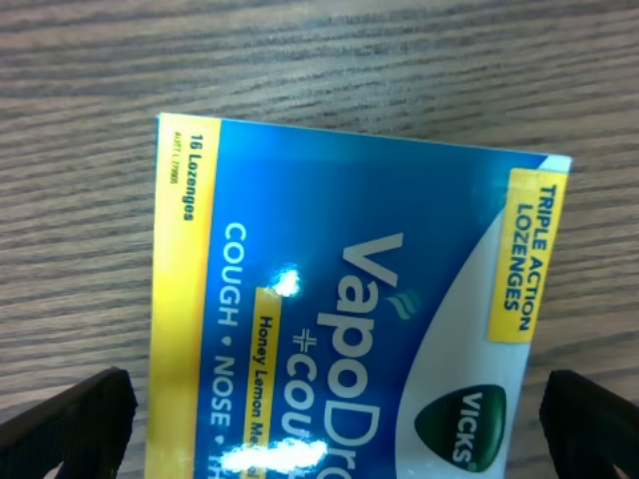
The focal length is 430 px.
The camera is separated from pixel column 45, row 169 by 12 cm.
Comparing pixel column 443, row 288 and pixel column 127, row 39, the more distant object is pixel column 127, row 39.
Measured point to point, pixel column 467, row 262 and pixel column 45, row 169 are 11 cm apart.
The camera sees pixel column 330, row 238 at a depth of 8 cm.
Weighing pixel column 51, row 43 against pixel column 467, row 262 for camera distance, the nearer is pixel column 467, row 262.
Pixel column 478, row 200 is at a depth of 8 cm.
Pixel column 330, row 238 and pixel column 51, row 43 sit about 9 cm from each other.
